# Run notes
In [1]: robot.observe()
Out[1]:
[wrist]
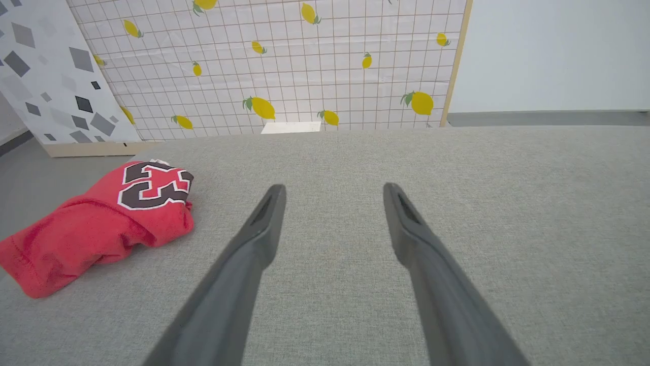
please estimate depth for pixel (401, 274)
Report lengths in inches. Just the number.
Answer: 8.3
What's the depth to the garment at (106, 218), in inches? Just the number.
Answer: 8.7
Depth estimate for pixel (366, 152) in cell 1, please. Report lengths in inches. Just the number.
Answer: 14.3
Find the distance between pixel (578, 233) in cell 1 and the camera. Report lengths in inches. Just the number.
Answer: 9.0
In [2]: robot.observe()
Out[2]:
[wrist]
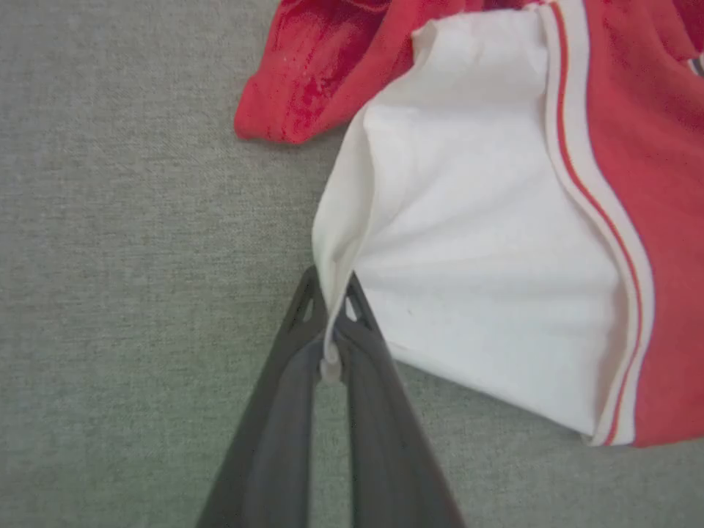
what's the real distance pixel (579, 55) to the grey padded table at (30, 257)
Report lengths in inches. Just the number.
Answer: 8.1
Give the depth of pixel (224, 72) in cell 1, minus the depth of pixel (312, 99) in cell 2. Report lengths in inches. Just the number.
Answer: 28.7
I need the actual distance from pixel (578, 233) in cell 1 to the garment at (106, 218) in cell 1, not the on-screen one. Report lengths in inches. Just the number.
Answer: 17.6
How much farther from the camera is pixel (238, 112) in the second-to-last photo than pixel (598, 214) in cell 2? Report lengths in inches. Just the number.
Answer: 31.6
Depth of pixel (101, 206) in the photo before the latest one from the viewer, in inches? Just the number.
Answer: 9.0
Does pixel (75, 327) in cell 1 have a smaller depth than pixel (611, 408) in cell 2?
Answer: Nope.
